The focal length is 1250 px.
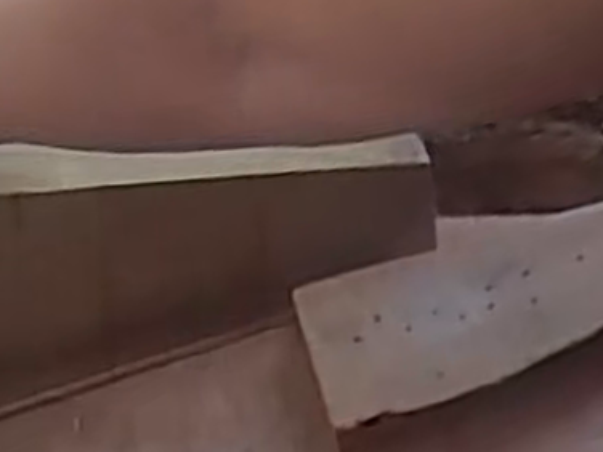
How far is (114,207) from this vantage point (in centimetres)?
50.9

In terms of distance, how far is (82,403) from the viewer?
0.558m

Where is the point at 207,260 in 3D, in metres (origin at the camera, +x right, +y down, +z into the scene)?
(-0.040, 0.015, 0.536)

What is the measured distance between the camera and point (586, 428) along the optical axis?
53.8 centimetres

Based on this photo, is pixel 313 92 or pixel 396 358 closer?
pixel 313 92

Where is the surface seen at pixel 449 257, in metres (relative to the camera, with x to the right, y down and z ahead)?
(0.064, 0.013, 0.541)

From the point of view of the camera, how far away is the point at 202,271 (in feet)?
1.770

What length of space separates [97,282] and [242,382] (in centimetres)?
8.1

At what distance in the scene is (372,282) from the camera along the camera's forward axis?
1.764ft

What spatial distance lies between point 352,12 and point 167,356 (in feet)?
0.931

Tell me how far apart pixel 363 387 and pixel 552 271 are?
0.314 ft

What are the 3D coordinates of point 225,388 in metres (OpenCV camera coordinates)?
(-0.034, 0.072, 0.559)

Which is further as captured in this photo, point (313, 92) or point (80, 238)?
point (80, 238)

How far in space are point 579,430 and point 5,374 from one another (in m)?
0.249

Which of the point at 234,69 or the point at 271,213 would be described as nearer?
the point at 234,69

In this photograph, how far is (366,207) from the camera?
52.7cm

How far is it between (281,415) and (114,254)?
0.339 feet

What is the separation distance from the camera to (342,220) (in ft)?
1.739

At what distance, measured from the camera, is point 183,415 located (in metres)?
0.554

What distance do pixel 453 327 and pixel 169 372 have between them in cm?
13.0

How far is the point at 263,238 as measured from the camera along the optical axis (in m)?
0.533
